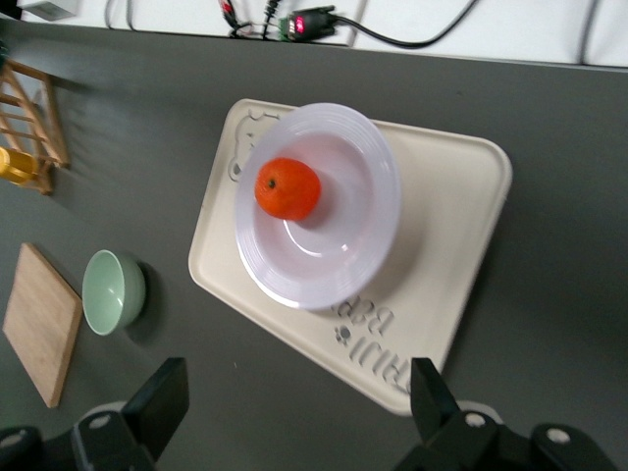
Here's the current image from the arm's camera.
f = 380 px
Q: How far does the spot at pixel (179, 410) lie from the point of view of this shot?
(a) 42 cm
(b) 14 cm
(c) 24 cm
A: (b)
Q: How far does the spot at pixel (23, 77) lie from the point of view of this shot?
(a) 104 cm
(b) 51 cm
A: (a)
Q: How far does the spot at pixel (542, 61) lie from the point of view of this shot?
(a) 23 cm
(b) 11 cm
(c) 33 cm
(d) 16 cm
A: (c)
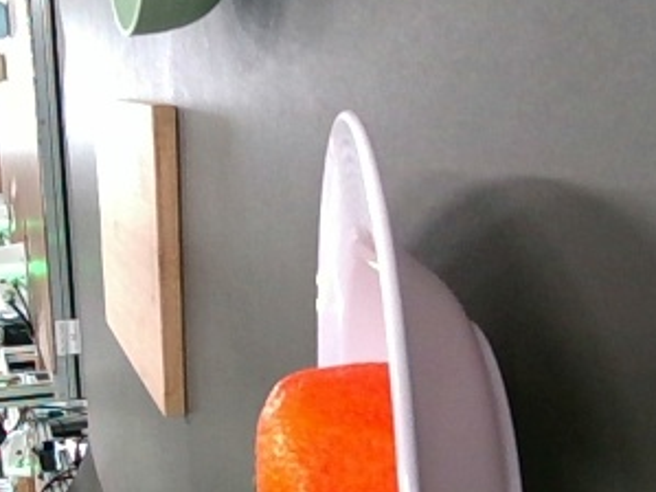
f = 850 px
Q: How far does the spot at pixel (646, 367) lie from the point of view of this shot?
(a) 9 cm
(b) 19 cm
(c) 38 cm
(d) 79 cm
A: (b)
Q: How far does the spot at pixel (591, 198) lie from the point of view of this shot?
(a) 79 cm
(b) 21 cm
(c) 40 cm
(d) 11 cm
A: (b)
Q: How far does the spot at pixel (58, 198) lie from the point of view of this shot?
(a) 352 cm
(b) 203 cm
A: (b)
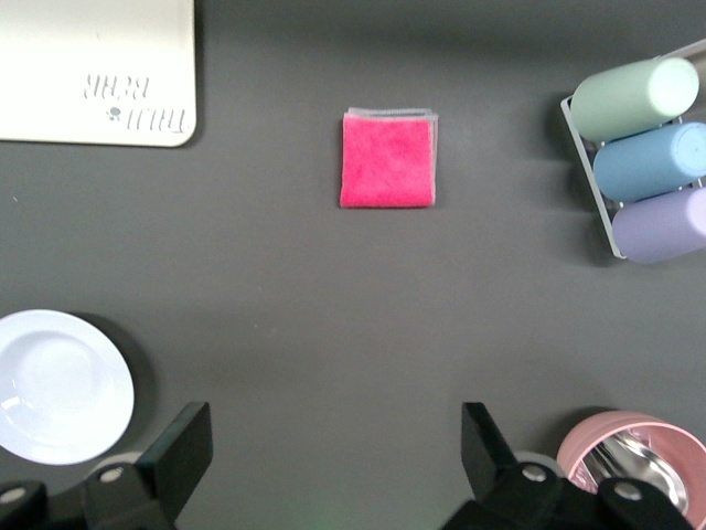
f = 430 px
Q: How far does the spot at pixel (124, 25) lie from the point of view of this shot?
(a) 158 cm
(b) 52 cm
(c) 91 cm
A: (b)
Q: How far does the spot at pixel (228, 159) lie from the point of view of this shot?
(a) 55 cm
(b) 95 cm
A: (a)
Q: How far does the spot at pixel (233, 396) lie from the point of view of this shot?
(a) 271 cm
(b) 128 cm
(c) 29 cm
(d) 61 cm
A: (d)
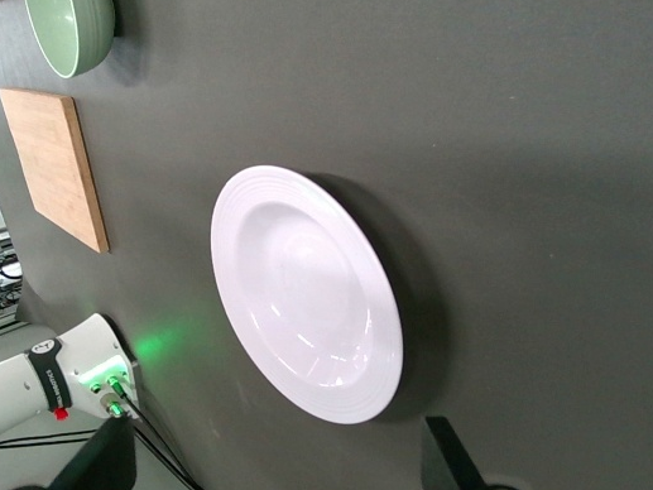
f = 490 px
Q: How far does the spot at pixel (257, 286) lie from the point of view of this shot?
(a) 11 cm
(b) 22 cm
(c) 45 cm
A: (c)
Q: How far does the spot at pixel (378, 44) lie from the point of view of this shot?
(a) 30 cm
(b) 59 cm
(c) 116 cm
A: (a)
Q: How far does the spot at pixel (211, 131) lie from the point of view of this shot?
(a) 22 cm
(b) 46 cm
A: (b)
